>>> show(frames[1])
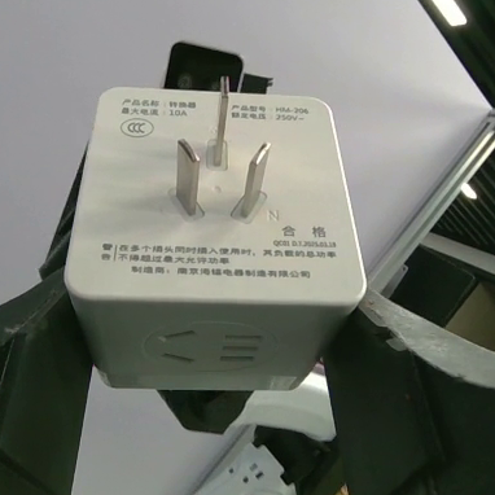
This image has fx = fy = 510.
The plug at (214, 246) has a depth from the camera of 10.4 cm.
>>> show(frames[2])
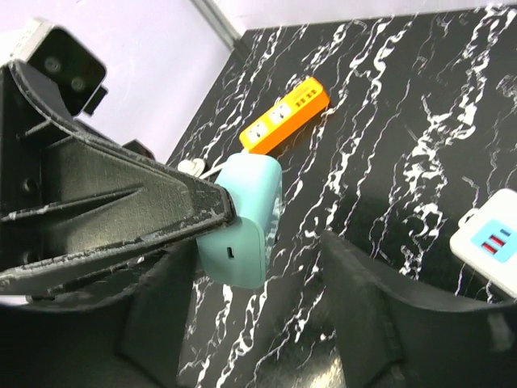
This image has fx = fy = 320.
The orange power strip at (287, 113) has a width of 5.8 cm.
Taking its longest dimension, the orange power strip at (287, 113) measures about 16.1 cm.
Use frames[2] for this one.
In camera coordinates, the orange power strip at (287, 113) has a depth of 51.8 cm.
